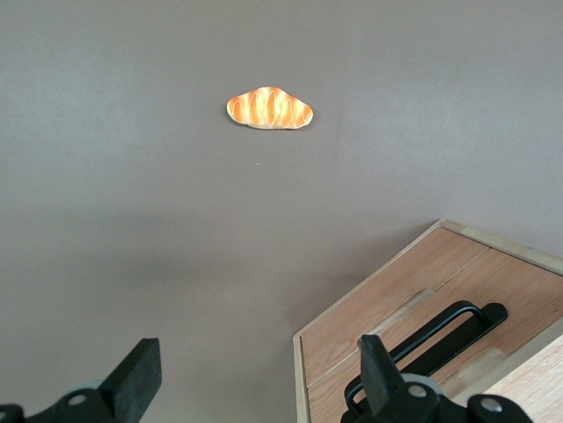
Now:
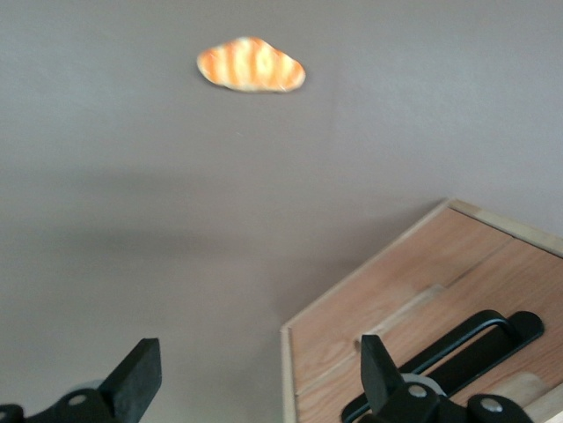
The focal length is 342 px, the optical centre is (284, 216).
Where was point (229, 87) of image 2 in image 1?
[250, 126]
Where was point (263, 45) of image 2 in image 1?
[280, 92]
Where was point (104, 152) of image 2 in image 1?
[144, 179]
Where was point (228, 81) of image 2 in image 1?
[250, 121]
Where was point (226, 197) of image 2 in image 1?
[246, 218]
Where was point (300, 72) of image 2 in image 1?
[309, 113]
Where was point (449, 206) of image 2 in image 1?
[439, 226]
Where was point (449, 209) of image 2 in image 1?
[439, 228]
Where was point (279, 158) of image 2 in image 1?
[292, 184]
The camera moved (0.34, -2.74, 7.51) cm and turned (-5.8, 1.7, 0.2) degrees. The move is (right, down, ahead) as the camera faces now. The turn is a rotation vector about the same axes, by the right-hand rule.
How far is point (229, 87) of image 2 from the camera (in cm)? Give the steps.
Match in image 1: (250, 126)
Lens distortion: small
With the camera's turn undone = (250, 126) rotated by (5.8, -1.7, -0.2) degrees = (238, 88)
Shift in x = 238 - 229 = 9 px, too small to triangulate
Depth ~ 46.8 cm
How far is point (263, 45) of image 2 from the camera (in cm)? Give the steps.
Match in image 1: (280, 92)
Lens distortion: small
With the camera's turn undone = (280, 92) rotated by (5.8, -1.7, -0.2) degrees = (269, 51)
Shift in x = 269 - 263 = 6 px, too small to triangulate
Depth ~ 44.7 cm
